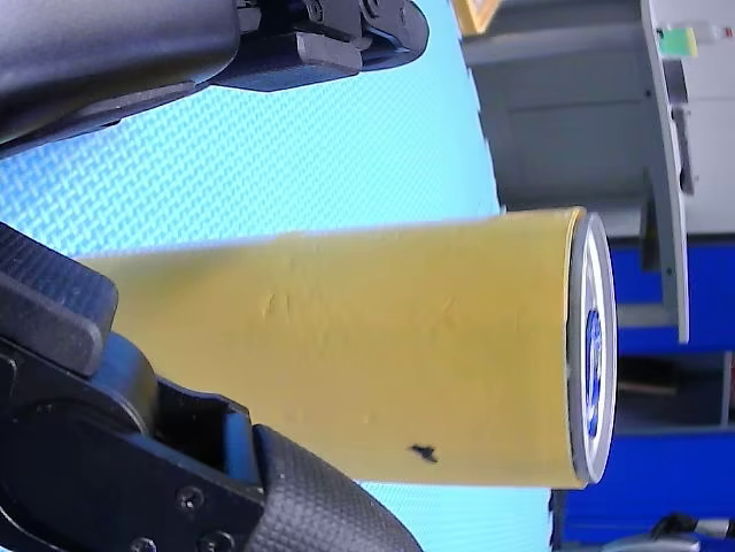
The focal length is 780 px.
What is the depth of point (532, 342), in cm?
13.7
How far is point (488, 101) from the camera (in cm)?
229.2
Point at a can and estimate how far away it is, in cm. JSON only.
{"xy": [379, 345], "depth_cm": 14.9}
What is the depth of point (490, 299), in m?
0.141
